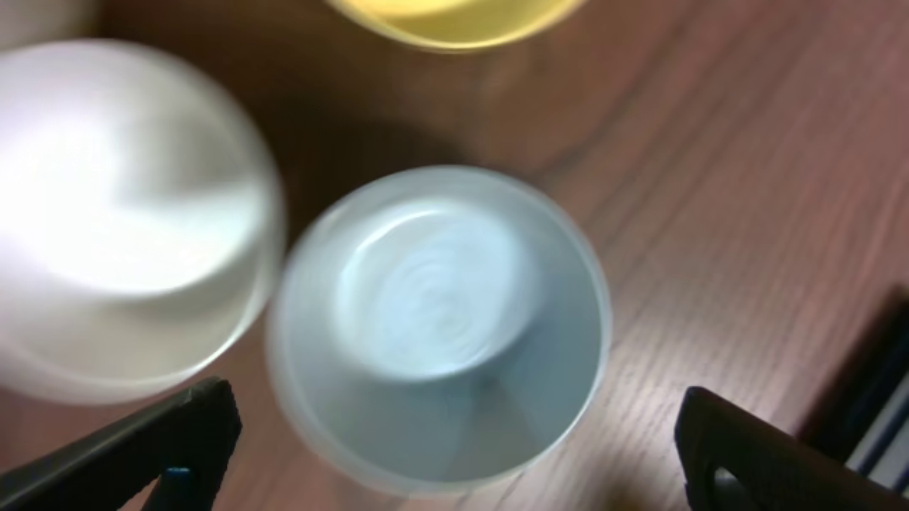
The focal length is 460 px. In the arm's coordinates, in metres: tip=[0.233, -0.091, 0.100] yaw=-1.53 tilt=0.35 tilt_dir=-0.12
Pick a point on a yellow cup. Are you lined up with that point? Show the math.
Yellow cup: pixel (443, 26)
Going straight down, the gripper lands at: (437, 311)
Offset right in the picture ≈ 0.003 m
Offset up in the picture ≈ 0.121 m
Picture right, in the arm's axes = (cos(yaw), sin(yaw)) = (cos(-1.53), sin(-1.53)) = (0.041, -0.999)
Picture up, in the arm's axes = (-sin(yaw), cos(yaw)) = (0.999, 0.041)
Move = offset right × picture right + offset up × picture up = 0.003 × (0.041, -0.999) + 0.121 × (0.999, 0.041) = (0.121, 0.002) m
Goal = tip + move = (0.233, -0.091) + (0.121, 0.002) = (0.354, -0.089) m
Length of the move = √(0.121² + 0.002²) = 0.121 m
Lined up (within 0.02 m)? 0.121 ≥ 0.02, so no
